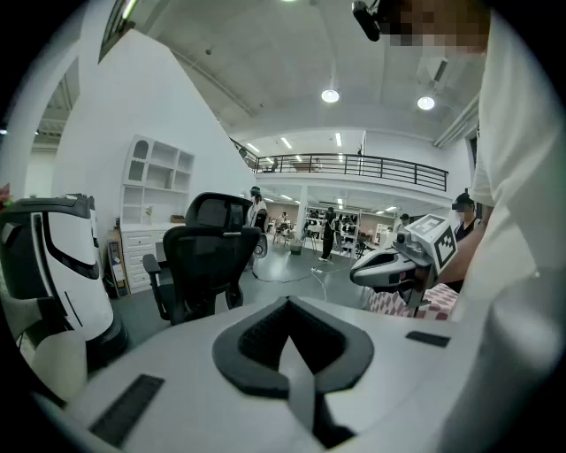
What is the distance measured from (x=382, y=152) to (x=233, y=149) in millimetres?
5168

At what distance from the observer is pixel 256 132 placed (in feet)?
19.48

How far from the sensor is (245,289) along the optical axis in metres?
1.85

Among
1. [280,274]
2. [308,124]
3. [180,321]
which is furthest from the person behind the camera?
[308,124]

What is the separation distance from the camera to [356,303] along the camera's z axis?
5.557 ft

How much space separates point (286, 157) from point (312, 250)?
447.8 cm

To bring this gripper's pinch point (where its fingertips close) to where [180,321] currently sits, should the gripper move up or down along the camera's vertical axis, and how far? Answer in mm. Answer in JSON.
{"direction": "down", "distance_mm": 447}

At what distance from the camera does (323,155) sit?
16.092 feet

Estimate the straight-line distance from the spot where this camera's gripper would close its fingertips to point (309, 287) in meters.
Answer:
2.32

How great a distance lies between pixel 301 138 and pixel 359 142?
3.11m

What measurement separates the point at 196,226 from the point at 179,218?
76.87 inches

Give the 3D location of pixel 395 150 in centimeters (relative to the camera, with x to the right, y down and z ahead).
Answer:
(421.8, -289.5, 377.8)

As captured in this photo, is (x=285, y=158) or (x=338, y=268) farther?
(x=285, y=158)

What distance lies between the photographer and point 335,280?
8.177ft

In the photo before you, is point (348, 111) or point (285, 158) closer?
point (348, 111)

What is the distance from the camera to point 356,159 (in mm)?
4511

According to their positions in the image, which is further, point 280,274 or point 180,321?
point 280,274

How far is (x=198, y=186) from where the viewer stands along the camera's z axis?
2048 mm

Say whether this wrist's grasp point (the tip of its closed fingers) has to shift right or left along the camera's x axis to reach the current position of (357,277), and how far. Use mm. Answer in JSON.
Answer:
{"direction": "right", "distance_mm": 125}

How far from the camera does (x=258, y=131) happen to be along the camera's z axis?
19.302 feet

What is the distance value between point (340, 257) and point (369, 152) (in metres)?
4.13

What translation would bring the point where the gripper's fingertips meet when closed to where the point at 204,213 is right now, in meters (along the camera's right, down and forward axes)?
(-0.346, -0.110, 0.407)

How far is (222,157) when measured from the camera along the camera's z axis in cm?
250.2

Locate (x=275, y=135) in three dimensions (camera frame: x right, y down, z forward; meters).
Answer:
(-0.454, -4.610, 5.966)

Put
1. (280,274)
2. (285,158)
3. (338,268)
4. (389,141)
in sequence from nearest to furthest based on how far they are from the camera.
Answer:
1. (280,274)
2. (338,268)
3. (389,141)
4. (285,158)

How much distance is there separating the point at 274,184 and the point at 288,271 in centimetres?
399.9

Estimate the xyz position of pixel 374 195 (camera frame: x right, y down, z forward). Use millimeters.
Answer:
(3377, -1200, 4392)
